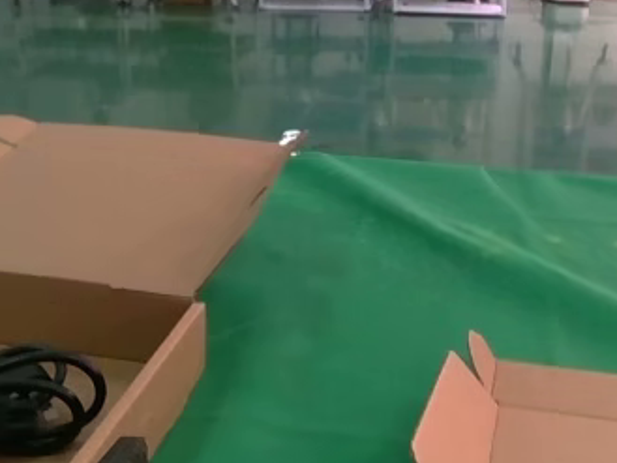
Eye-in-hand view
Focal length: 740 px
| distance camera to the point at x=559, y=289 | 1.9 ft |
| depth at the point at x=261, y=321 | 1.8 ft |
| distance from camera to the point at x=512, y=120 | 8.9 ft |
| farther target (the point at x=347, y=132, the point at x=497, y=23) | the point at x=497, y=23 |
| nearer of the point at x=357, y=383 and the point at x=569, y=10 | the point at x=357, y=383 |
